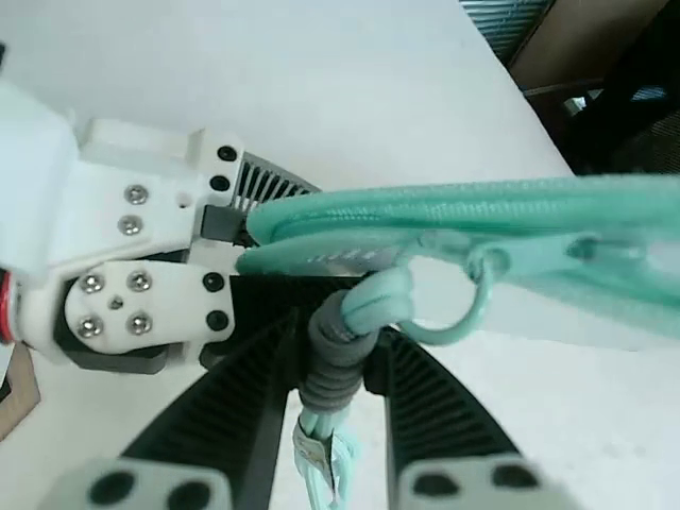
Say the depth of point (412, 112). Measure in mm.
That's 474mm.
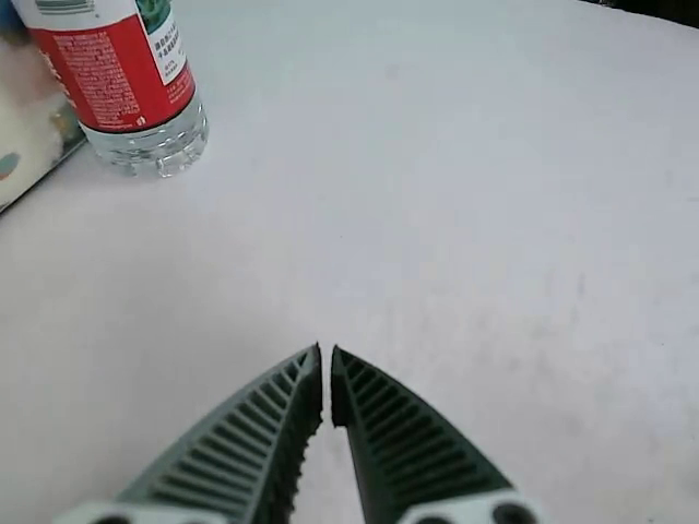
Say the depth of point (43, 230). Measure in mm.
That's 216mm.
